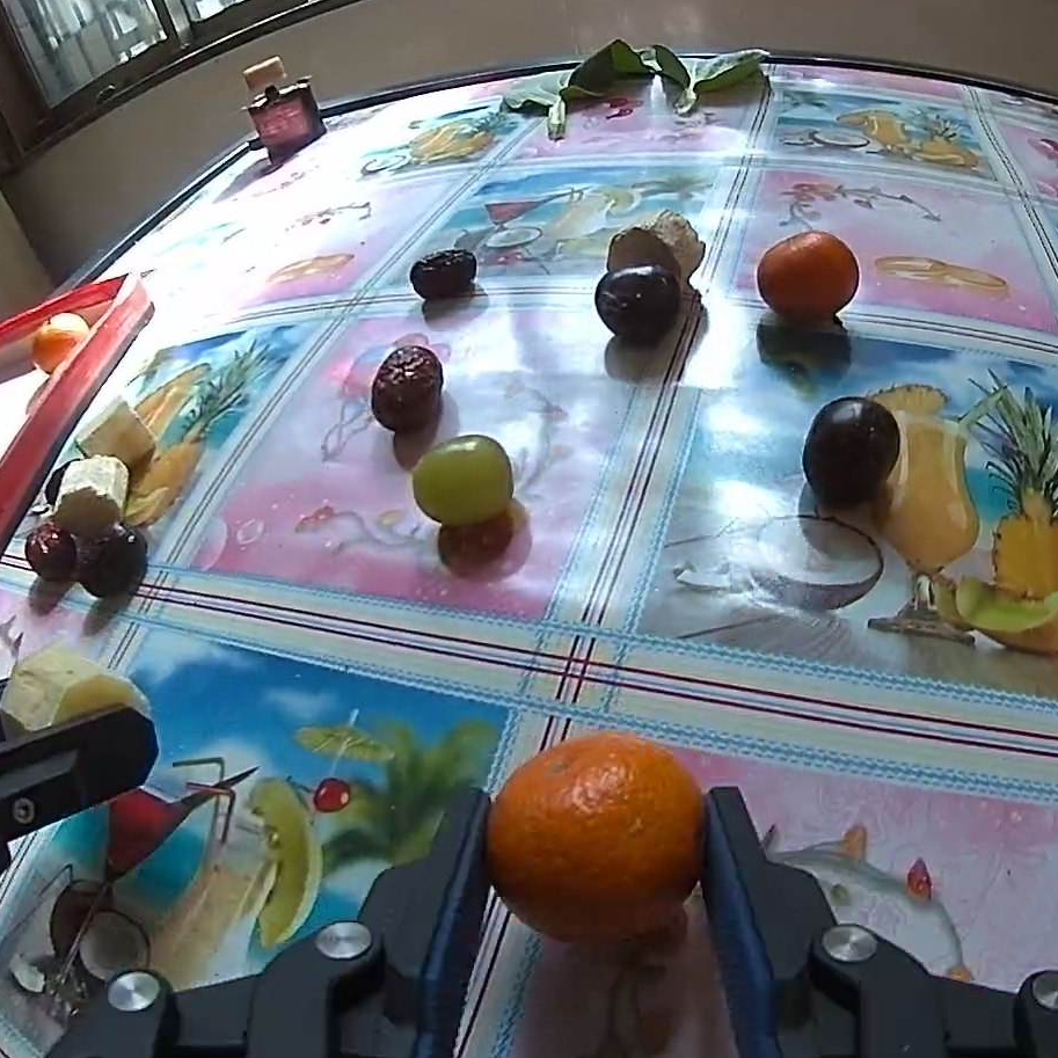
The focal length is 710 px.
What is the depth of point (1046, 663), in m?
0.140
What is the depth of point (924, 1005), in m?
0.062
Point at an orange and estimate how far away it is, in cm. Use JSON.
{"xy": [596, 827], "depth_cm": 10.3}
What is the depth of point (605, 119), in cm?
36.4
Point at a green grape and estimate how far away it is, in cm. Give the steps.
Pixel: (460, 482)
Edges: (413, 488), (513, 472)
Apparent size = sqrt((513 - 413)^2 + (488 - 472)^2) = 101 px
Physical size: about 2.6 cm
Depth = focal length * physical size / apparent size = 710 * 2.6 / 101 = 18.3 cm
